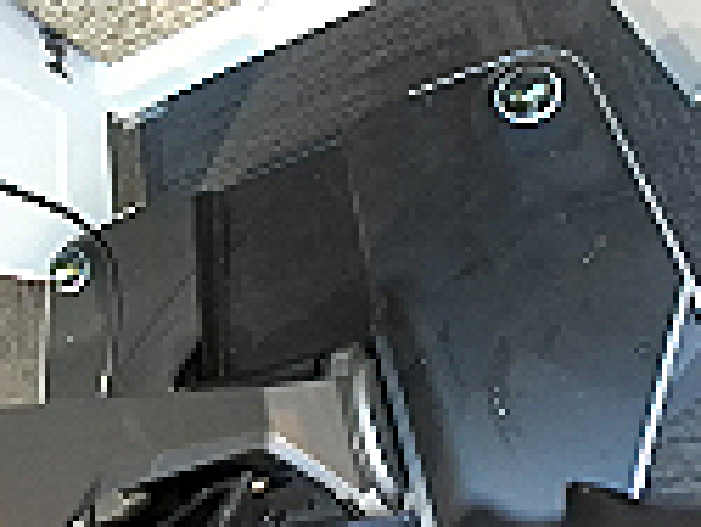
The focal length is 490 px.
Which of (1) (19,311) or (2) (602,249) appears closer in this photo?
(2) (602,249)

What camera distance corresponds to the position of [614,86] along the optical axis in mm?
695

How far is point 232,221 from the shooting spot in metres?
0.583

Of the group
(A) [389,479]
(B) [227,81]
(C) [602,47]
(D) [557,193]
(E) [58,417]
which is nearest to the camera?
(E) [58,417]

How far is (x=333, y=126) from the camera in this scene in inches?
32.25

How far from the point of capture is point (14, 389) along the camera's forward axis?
0.942 metres

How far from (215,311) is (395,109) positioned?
11.23 inches

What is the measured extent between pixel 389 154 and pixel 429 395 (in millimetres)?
235

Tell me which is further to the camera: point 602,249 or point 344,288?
point 344,288

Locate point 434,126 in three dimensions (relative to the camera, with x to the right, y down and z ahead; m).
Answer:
(0.081, -0.133, 0.482)

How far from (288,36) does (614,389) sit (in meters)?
0.785

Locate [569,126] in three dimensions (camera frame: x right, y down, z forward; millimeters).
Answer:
(189, -119, 436)

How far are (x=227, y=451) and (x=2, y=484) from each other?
0.111m

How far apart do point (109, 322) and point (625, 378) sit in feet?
1.673

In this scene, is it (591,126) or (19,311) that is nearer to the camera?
(591,126)

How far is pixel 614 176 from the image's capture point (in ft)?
1.354

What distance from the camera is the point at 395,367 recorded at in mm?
418

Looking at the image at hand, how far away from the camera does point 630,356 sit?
37.0 cm

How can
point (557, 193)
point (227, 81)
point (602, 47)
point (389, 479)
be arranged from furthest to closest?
point (227, 81) > point (602, 47) > point (557, 193) > point (389, 479)

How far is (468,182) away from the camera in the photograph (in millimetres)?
453

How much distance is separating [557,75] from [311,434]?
14.92 inches

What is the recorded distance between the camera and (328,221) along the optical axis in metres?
0.532

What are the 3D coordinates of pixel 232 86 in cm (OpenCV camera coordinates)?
(-22.0, -32.9, 90.2)
